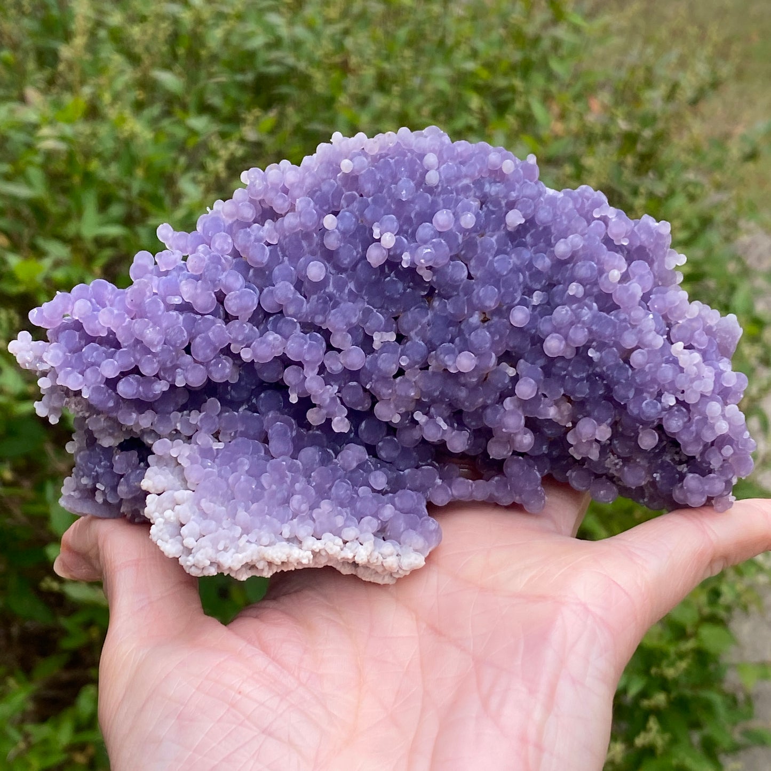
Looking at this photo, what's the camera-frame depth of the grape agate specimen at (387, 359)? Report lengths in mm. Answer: about 224 millimetres
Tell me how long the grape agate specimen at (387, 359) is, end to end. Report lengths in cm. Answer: about 14.3 centimetres
